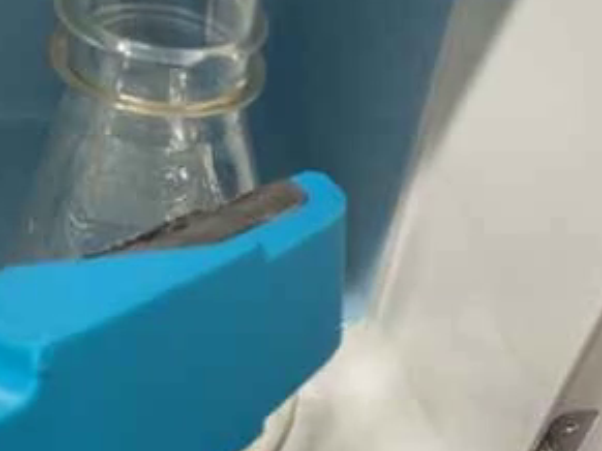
Question: Which of point <483, 439> and point <572, 276> is the camera farther from?
1. point <483, 439>
2. point <572, 276>
Answer: 1. point <483, 439>

Question: Identify whichever of point <429, 232> and point <586, 141> lies farther from the camera.
1. point <586, 141>
2. point <429, 232>
Answer: 2. point <429, 232>

Question: From the camera's point of view, is point <445, 46> more than 11 cm away?
1. Yes
2. No
Answer: 1. Yes

Question: Please report the distance between the lens and point <553, 216>.
1. 19 cm
2. 29 cm
Answer: 1. 19 cm

